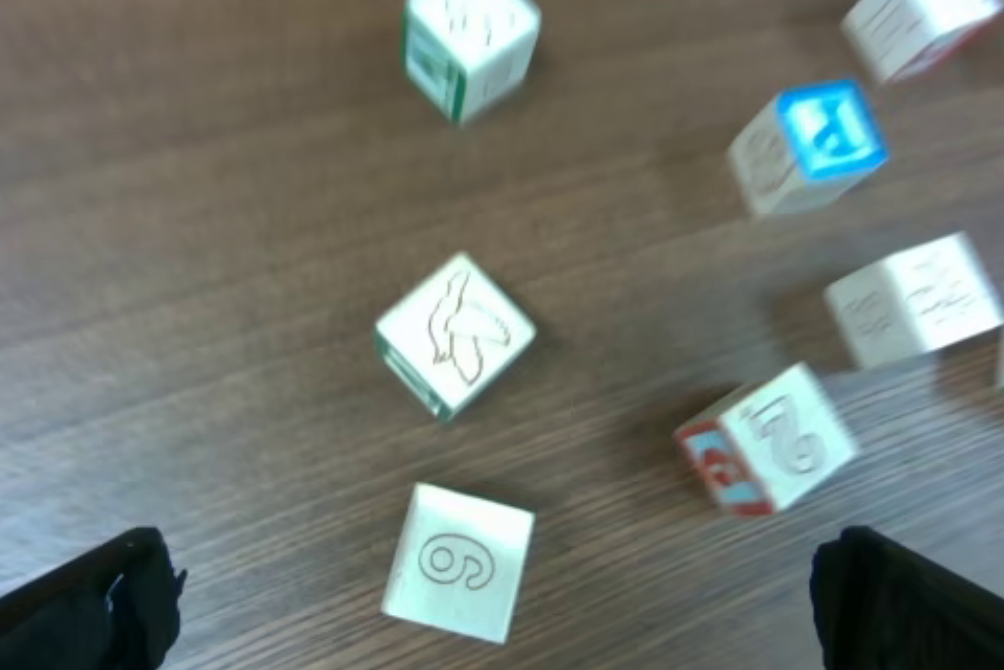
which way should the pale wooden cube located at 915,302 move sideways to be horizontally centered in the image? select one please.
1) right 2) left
2
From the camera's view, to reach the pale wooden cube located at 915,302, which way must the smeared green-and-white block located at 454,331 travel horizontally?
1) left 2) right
2
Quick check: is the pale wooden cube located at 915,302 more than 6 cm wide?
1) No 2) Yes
1
